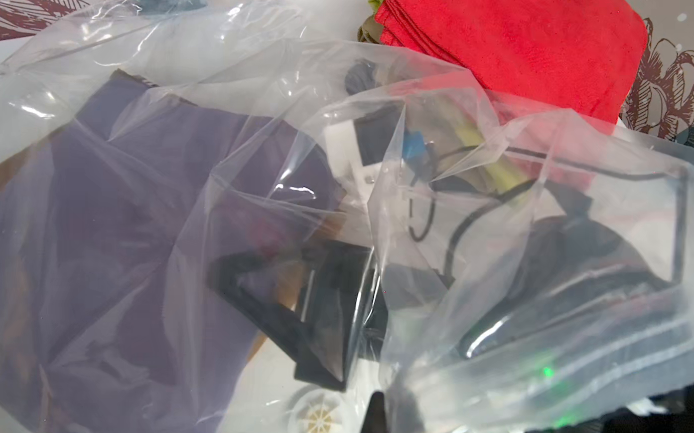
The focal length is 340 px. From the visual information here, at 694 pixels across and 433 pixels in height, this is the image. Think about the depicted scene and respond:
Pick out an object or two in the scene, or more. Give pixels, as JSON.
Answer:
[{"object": "vacuum bag", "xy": [128, 49]}, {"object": "purple trousers", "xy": [91, 256]}, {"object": "round white valve", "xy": [318, 417]}]

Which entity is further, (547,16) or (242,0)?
(242,0)

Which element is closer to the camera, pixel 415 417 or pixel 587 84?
pixel 415 417

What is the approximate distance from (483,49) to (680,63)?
0.388 meters

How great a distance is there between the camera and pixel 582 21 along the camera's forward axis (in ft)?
1.124

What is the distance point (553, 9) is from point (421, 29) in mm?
171

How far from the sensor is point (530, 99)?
1.018 ft

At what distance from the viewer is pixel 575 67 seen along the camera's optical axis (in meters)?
0.331

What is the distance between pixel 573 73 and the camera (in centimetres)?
33.0

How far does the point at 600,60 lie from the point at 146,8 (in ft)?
1.870

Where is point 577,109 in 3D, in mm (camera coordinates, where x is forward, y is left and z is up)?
(328, -244, 106)

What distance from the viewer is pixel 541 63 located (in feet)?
1.071

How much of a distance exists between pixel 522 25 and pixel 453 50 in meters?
0.099

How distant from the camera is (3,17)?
451 millimetres

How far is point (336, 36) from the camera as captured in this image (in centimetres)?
49.8

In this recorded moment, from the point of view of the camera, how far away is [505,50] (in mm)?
321

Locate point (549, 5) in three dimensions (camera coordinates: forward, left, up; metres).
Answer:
(0.345, -0.224, 0.218)

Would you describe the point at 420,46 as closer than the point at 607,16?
Yes
